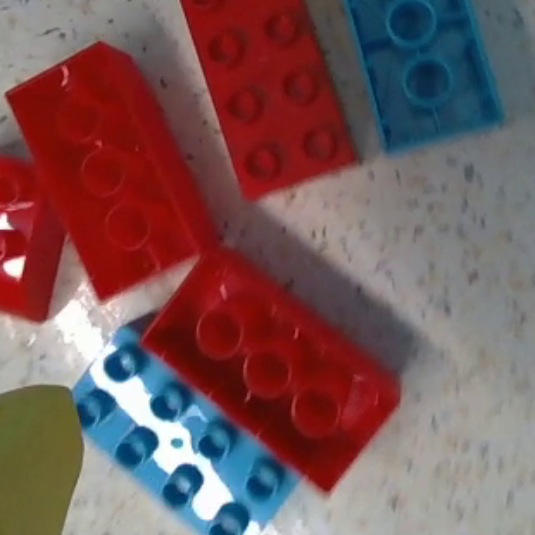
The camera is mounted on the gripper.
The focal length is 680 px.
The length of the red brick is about 2.5 in.
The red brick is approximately 1.4 in in width.
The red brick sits 7.0 in from the camera.
